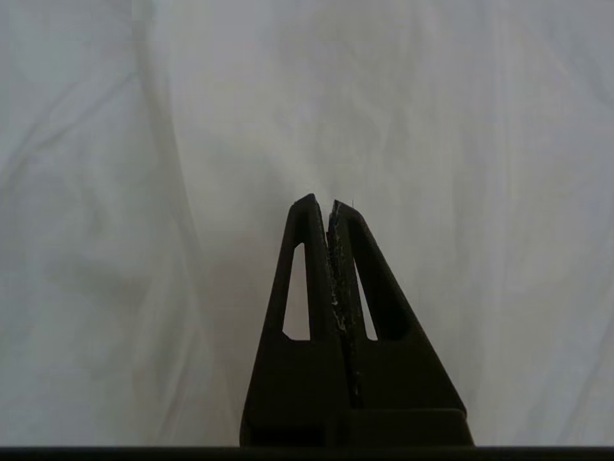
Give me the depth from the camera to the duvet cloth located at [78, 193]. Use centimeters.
About 18.8 centimeters.
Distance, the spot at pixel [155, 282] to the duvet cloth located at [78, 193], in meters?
About 0.054 meters.
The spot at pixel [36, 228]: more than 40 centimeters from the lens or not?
No.
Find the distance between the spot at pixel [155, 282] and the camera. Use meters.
About 0.190 meters.
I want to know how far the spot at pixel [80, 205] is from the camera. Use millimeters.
About 187 millimeters.
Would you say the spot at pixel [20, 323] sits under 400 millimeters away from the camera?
Yes.
